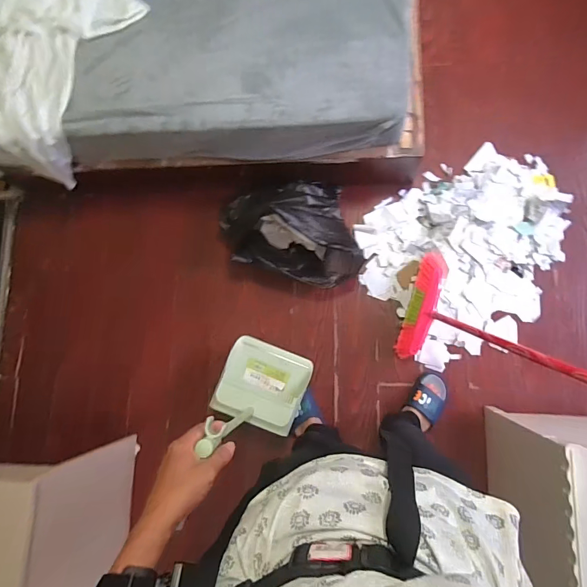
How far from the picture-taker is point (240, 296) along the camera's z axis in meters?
1.45

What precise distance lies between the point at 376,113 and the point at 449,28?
897 millimetres

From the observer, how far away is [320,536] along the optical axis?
14.46 inches

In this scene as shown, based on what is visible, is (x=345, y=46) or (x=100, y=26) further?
(x=100, y=26)

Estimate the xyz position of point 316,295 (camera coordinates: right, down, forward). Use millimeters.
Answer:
(89, 0, 1406)

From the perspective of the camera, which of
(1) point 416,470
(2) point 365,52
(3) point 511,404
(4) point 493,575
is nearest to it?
(4) point 493,575

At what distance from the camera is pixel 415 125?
1178mm

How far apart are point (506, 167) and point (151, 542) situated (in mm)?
1470

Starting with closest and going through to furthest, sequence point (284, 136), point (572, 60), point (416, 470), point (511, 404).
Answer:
point (416, 470), point (284, 136), point (511, 404), point (572, 60)

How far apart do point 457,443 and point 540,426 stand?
0.26 metres

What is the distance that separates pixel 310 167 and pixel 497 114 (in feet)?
2.65

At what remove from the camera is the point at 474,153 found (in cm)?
138.8

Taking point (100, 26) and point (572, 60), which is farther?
point (572, 60)

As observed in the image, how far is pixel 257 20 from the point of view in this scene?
3.653 ft

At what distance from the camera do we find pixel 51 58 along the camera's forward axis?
1.20 metres

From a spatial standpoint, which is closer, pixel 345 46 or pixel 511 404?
pixel 345 46

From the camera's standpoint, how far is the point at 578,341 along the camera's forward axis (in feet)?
4.13

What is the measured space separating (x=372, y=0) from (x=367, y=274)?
841mm

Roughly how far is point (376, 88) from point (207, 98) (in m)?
0.49

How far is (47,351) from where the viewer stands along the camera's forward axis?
1.57 m

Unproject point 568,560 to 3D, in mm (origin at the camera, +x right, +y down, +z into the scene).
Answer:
(526, 504, 730)

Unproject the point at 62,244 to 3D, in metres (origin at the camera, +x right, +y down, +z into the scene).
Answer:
(-0.944, -0.211, 1.653)

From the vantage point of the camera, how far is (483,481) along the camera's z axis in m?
1.23
